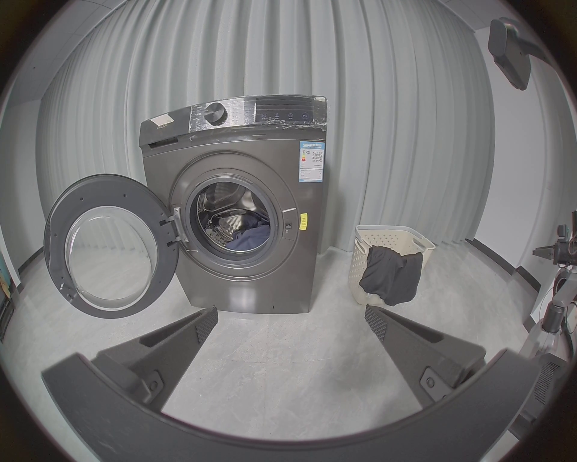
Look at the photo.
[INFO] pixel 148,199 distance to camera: 14.2 inches
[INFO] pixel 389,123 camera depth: 30.0 inches
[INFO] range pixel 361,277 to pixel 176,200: 32.5 inches
